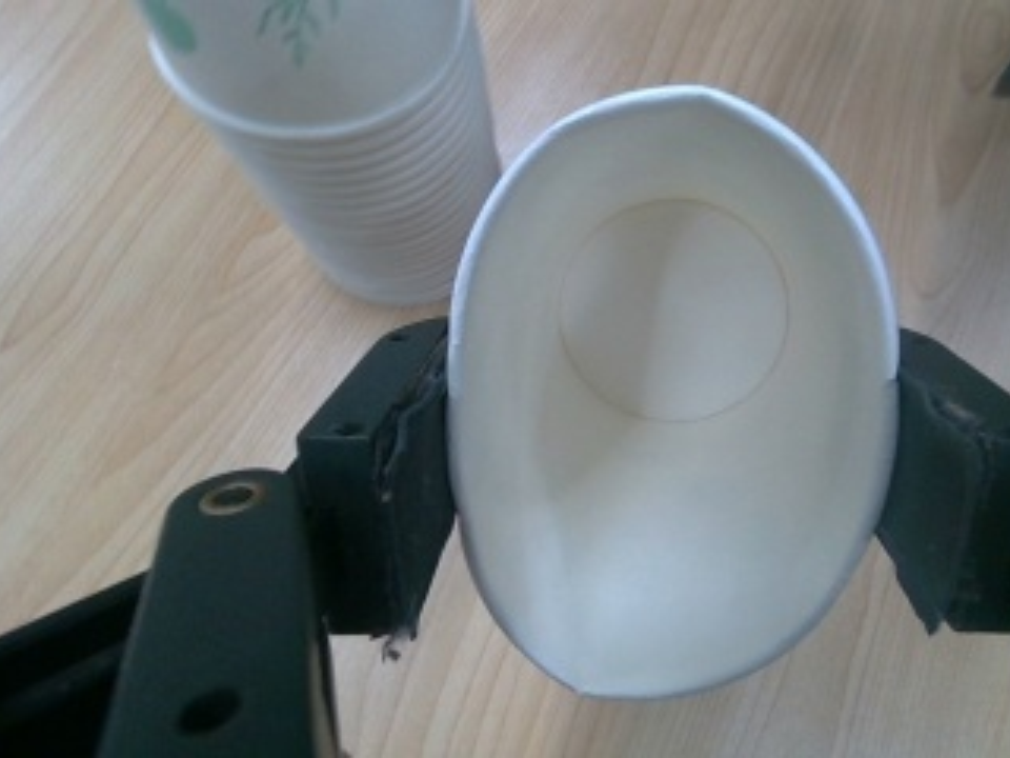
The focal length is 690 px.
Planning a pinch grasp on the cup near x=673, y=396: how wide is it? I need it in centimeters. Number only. 6.1
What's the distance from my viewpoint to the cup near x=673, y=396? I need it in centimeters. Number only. 15.3
